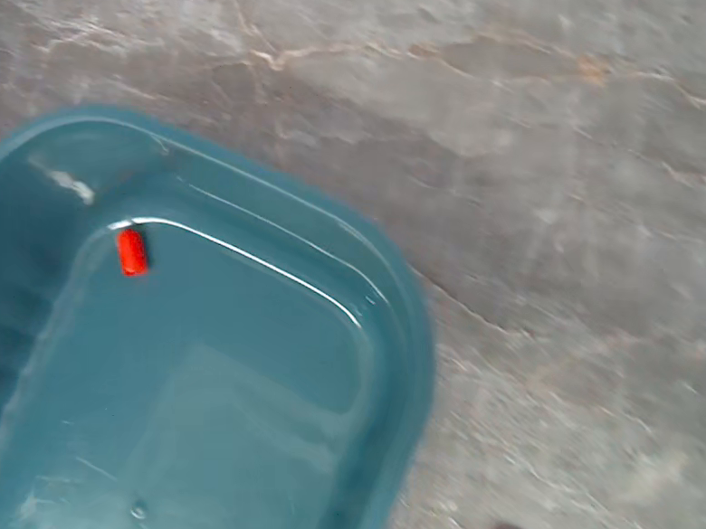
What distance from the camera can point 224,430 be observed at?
0.23m

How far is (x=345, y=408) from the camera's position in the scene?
0.23 metres

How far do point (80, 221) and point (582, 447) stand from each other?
0.694 ft

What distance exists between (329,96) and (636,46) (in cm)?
11.9

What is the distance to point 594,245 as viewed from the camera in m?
0.25

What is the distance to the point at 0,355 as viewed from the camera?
22.5 centimetres

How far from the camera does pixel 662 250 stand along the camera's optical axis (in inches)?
9.87

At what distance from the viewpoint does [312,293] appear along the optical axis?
0.802ft

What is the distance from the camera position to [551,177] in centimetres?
25.7

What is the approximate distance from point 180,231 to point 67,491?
4.38 inches

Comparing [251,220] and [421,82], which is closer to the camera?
[251,220]

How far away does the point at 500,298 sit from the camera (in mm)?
247

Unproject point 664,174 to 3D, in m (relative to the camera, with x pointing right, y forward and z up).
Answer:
(0.115, 0.257, 0.029)

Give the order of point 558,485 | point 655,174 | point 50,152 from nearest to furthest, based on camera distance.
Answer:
point 50,152
point 558,485
point 655,174

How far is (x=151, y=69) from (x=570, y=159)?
0.579 ft

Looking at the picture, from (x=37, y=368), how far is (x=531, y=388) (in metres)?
0.20

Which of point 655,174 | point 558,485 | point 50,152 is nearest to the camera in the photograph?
point 50,152

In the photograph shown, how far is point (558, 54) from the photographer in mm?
268

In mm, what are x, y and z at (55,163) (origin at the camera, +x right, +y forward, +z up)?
(-105, 209, 33)

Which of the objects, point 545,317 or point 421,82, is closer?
point 545,317

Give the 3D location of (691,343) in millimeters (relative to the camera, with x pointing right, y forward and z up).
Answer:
(122, 243, -29)

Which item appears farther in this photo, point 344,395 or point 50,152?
point 344,395
